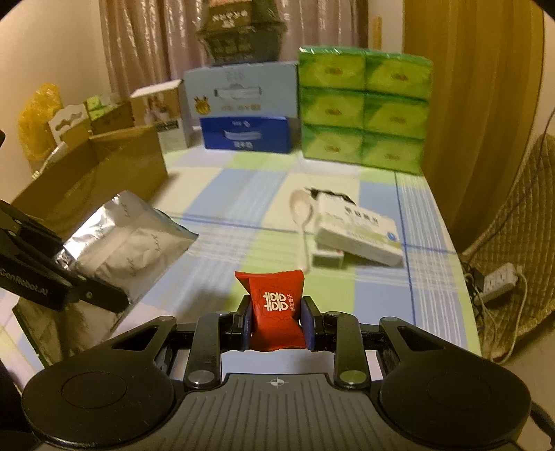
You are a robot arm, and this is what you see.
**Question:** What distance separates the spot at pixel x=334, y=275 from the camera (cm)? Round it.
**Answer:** I'd say 32cm.

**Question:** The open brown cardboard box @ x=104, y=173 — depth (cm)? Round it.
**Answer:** 33cm or so.

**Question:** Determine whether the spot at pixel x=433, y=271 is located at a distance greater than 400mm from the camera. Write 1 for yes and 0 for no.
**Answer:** 0

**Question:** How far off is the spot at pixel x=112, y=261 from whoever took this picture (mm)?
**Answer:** It's roughly 174mm from the lens.

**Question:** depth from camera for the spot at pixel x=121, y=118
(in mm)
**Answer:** I'd estimate 1174mm.

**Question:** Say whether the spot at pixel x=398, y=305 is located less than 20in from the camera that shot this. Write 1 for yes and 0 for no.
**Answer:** 1

